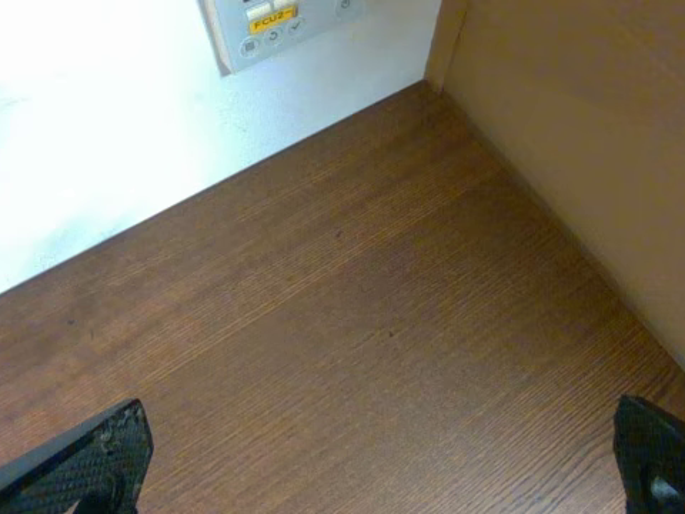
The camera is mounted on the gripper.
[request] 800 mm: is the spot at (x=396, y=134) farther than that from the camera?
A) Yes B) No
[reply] B
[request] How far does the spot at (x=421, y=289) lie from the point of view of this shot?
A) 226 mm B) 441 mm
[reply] B
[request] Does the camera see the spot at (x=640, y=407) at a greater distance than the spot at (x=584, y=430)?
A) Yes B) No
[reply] B
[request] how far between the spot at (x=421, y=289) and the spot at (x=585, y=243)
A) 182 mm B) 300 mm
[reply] A
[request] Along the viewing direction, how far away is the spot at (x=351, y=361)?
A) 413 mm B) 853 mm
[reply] A
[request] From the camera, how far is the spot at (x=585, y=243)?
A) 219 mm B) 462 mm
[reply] B
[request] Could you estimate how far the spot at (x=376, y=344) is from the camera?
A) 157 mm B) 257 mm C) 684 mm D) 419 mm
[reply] D
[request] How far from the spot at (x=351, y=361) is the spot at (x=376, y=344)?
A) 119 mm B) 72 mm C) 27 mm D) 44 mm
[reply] C
